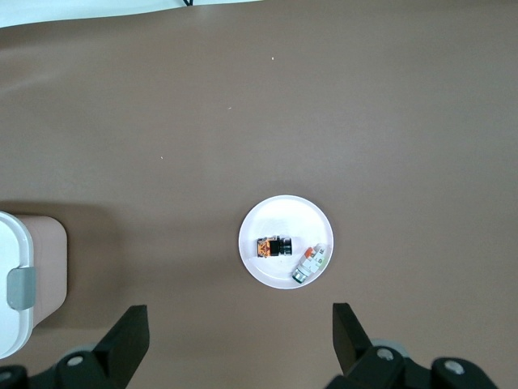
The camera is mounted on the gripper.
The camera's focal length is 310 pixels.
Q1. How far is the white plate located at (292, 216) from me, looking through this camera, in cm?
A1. 62.2

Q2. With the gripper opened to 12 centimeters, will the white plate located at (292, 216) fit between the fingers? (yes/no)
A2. No.

